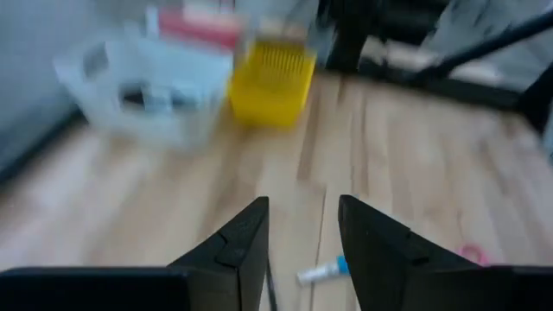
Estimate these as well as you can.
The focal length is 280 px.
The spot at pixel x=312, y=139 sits 43.6 cm from the camera.
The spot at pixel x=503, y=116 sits 54.3 cm from the camera.
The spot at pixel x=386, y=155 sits 43.2 cm from the camera.
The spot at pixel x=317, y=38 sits 63.6 cm from the camera.
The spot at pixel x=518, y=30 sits 45.2 cm from the camera.
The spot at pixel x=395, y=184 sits 39.7 cm from the camera.
